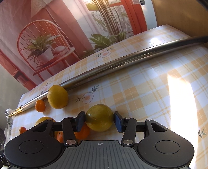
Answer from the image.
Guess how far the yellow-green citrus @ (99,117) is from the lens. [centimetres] 12.4cm
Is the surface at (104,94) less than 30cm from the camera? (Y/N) Y
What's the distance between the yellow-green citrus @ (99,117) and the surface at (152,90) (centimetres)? 11.2cm
